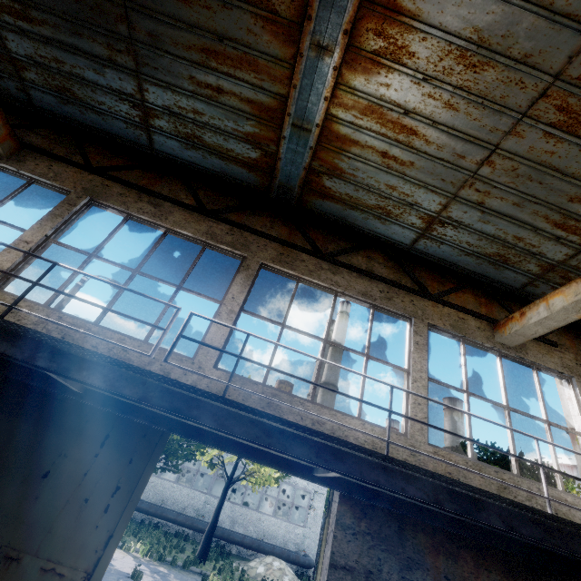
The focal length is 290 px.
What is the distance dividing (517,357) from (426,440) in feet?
11.5

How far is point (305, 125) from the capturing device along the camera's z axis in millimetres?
6078

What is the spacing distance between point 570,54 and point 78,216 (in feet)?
30.1

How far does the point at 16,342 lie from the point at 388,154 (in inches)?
257

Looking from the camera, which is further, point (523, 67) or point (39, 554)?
point (523, 67)

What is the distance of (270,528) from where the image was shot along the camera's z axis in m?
22.1

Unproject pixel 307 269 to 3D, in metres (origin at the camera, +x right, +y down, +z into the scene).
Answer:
(0.39, -0.50, 6.78)

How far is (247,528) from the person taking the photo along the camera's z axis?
21.8 metres

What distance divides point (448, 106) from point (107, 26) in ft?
21.5

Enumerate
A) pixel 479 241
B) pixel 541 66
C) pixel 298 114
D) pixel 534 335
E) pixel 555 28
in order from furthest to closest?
pixel 479 241 > pixel 534 335 > pixel 298 114 > pixel 541 66 > pixel 555 28

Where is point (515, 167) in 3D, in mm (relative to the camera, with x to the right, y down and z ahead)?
(4284, -2345, 5539)

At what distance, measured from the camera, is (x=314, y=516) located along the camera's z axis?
23141 millimetres

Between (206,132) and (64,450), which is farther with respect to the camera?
(206,132)

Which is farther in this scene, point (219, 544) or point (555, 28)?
point (219, 544)

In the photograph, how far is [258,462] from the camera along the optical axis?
418 centimetres

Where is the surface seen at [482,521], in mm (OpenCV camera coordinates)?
(1710, 2058, 2588)

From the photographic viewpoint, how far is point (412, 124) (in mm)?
5488

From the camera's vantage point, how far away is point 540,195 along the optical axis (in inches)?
228

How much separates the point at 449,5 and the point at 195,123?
5.11 meters

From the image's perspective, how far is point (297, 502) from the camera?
98.7 feet

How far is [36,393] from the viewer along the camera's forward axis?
460cm

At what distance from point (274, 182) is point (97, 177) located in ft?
13.7

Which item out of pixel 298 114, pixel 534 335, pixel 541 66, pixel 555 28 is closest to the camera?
pixel 555 28
